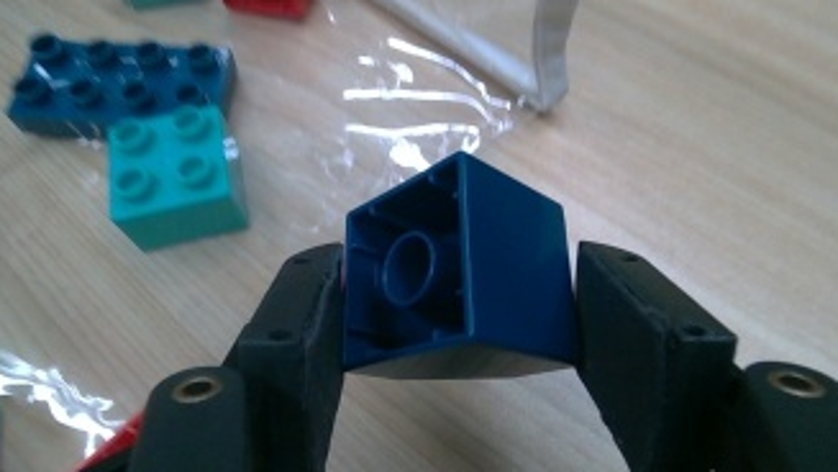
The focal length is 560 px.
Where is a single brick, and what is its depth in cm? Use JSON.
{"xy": [460, 275], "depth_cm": 8.9}
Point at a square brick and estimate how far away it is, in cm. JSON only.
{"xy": [175, 175], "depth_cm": 14.7}
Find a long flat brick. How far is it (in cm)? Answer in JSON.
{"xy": [119, 83], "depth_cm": 17.2}
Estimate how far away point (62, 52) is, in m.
0.172
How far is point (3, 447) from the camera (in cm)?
13.6
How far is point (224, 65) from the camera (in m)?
0.176
